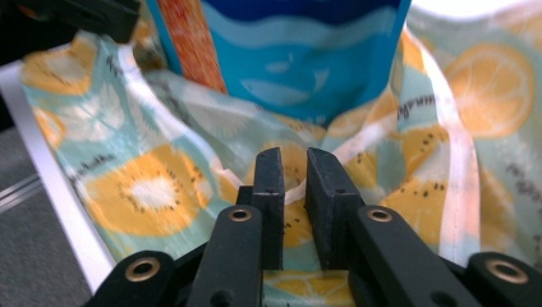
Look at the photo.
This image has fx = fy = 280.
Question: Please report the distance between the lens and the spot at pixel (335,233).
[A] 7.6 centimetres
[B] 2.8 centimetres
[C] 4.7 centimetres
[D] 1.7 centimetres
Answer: [A] 7.6 centimetres

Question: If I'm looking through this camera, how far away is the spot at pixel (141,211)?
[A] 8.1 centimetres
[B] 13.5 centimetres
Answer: [B] 13.5 centimetres

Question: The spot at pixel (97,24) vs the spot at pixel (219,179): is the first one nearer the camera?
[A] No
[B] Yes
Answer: [A] No

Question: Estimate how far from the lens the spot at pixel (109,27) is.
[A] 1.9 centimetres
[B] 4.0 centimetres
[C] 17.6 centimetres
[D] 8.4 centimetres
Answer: [C] 17.6 centimetres

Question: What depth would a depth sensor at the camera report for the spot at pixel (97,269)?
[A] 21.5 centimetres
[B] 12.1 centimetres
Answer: [B] 12.1 centimetres

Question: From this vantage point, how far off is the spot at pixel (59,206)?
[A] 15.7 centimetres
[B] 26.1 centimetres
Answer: [A] 15.7 centimetres

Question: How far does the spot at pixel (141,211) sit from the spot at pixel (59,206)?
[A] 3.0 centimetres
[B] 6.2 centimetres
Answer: [B] 6.2 centimetres

